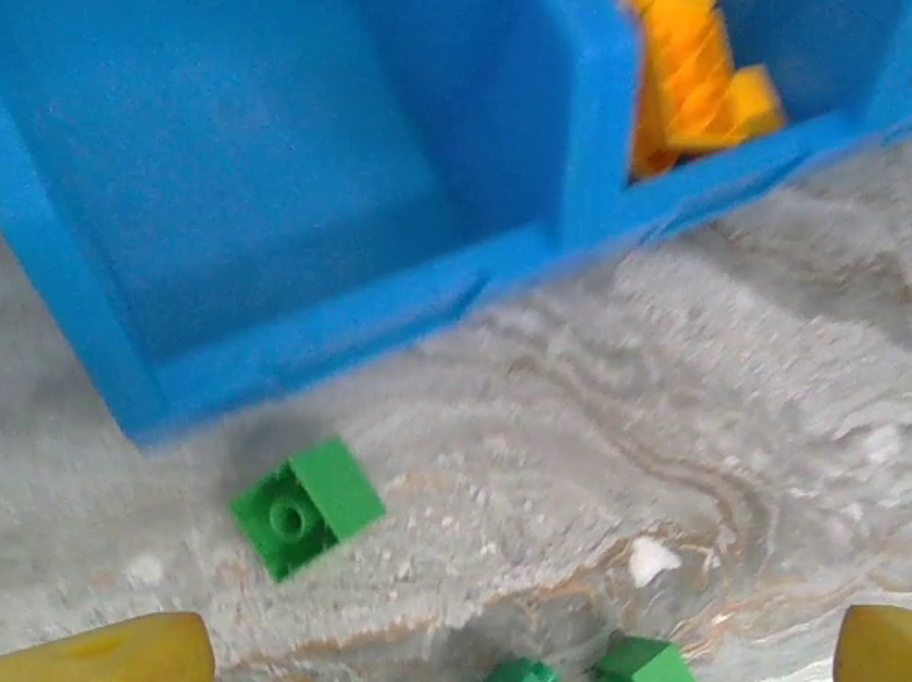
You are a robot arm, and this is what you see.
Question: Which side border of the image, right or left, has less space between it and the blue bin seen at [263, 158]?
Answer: Left.

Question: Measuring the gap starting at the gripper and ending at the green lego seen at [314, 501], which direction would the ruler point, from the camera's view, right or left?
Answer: Left.

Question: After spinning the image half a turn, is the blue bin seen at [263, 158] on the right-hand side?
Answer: Yes.

